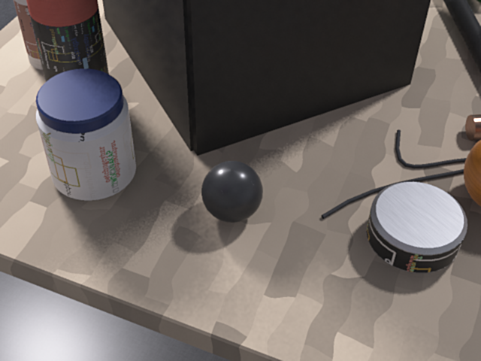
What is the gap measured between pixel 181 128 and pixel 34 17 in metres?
0.178

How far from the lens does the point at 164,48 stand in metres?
0.687

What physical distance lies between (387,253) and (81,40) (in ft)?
1.163

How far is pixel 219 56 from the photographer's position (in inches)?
25.21

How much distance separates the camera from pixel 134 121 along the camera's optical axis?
0.751 metres

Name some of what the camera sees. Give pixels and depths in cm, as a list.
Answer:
- jar [86,134]: 61.0 cm

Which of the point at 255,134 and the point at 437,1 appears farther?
the point at 437,1

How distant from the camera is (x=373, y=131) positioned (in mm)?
746

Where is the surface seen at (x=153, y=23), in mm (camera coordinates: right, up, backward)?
(-86, 155, -693)

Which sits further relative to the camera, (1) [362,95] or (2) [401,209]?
(1) [362,95]

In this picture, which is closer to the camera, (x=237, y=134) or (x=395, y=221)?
(x=395, y=221)

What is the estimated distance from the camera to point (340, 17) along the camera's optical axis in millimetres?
678

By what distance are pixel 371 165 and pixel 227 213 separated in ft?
0.574

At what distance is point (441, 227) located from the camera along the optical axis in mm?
610

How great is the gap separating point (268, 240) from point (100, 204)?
165 millimetres

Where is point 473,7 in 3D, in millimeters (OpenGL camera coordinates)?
(304, 226, -913)

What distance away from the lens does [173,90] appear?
0.706m

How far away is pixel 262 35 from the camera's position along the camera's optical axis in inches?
25.50
